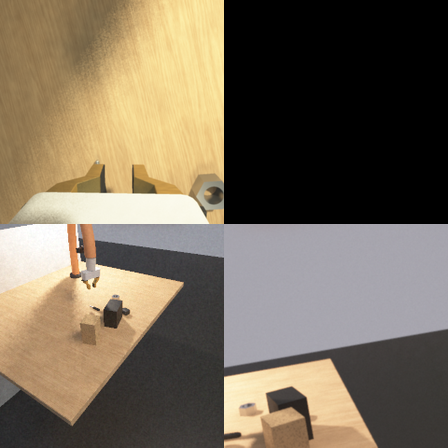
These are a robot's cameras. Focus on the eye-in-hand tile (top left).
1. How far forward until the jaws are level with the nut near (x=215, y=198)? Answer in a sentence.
The nut near (x=215, y=198) lies ahead of the gripper tips, along the gripper axis, by 71 millimetres.
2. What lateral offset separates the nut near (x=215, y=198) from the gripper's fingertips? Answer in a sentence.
The lateral move that lines the hand up with the nut near (x=215, y=198) is 125 millimetres to the right.
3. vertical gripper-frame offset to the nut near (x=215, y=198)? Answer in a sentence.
To bring the jaws onto the nut near (x=215, y=198) vertically in the wrist view, the gripper should travel 70 millimetres down.
